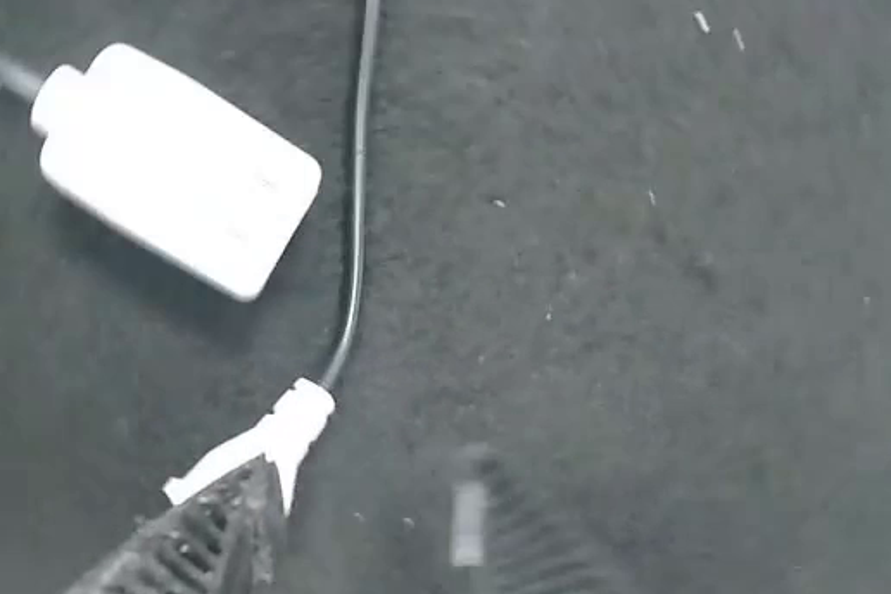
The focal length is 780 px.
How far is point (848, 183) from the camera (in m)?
0.188
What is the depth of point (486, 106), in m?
0.177
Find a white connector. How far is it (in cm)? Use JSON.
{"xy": [287, 430], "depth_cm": 16.7}
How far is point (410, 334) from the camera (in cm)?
17.7
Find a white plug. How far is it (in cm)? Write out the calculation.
Position in the image: (164, 161)
Edges: (42, 88), (291, 234)
Size in pixels = √((291 − 42)² + (234 − 88)²) = 289 px
Physical size ≈ 5.7 cm
Depth = focal length × physical size / size in pixels = 780 × 5.7 / 289 = 15.4 cm
